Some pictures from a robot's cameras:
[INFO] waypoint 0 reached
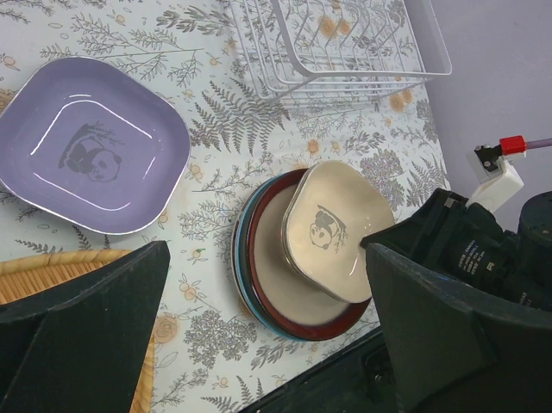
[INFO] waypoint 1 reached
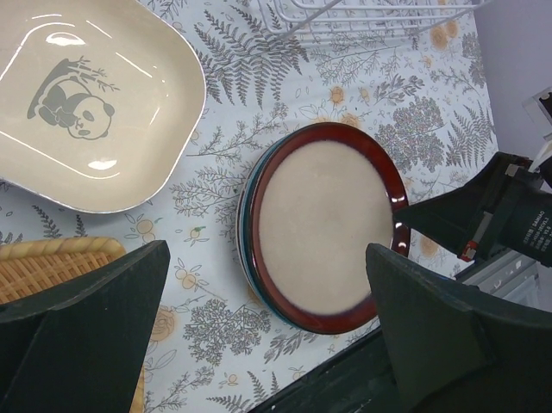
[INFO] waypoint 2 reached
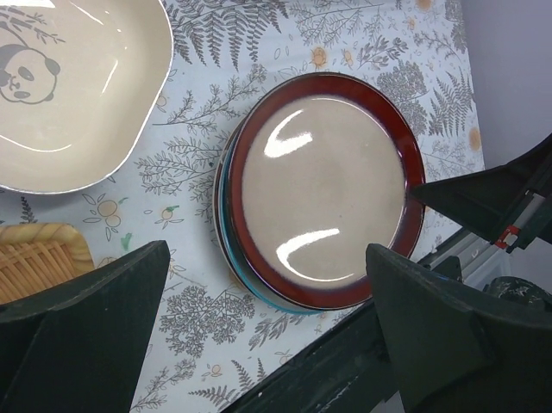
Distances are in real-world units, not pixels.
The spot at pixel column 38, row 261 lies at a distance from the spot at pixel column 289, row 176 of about 18.8 cm.
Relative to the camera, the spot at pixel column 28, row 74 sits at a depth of 19.6 cm.
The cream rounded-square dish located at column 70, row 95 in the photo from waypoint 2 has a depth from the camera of 20.8 cm.
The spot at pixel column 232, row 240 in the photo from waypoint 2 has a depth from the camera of 25.7 cm.
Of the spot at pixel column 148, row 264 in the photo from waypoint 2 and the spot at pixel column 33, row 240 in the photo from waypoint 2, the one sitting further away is the spot at pixel column 33, row 240 in the photo from waypoint 2.
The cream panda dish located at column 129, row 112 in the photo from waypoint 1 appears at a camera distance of 25.6 cm.
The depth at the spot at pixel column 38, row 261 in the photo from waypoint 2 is 18.9 cm.
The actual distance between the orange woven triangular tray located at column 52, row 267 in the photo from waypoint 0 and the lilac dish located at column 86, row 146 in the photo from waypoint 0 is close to 11.8 cm.
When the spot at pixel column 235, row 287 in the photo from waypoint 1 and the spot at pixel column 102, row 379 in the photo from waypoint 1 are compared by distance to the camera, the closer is the spot at pixel column 102, row 379 in the photo from waypoint 1.
